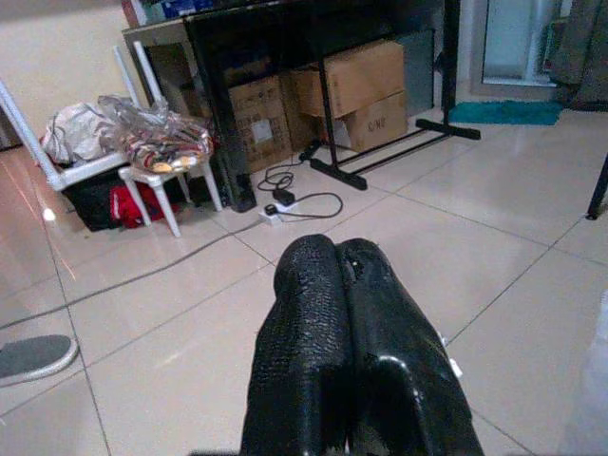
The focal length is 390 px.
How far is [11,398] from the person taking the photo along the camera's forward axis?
0.918 meters

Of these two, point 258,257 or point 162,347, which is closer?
point 162,347

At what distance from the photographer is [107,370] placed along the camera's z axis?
0.935 meters

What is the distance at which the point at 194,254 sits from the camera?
1.285 metres

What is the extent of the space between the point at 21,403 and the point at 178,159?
78.5 cm

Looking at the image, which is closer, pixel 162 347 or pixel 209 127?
pixel 162 347

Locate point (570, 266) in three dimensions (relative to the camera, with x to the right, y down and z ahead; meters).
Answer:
(0.651, 0.101, 0.970)

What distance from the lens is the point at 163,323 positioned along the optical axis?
40.70 inches

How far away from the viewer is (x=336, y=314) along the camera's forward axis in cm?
6.4

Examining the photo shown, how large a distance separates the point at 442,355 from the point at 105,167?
1624 mm

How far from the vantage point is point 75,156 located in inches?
57.67

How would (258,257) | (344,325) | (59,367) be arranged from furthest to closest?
1. (258,257)
2. (59,367)
3. (344,325)

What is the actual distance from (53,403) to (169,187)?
875 mm

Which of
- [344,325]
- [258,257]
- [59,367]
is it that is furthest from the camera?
[258,257]

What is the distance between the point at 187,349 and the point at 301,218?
59.3 centimetres

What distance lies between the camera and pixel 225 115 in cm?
132.9

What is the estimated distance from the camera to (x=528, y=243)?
41.95 inches

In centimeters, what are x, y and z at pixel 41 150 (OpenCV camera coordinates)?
(-93.5, -26.3, 133.1)

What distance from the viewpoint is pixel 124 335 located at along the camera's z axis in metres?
1.023

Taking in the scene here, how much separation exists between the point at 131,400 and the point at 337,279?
3.152 feet

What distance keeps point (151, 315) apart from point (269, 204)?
20.89 inches

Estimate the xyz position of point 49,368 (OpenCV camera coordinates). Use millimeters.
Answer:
(-642, 349, 943)

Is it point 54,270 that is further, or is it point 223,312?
point 54,270
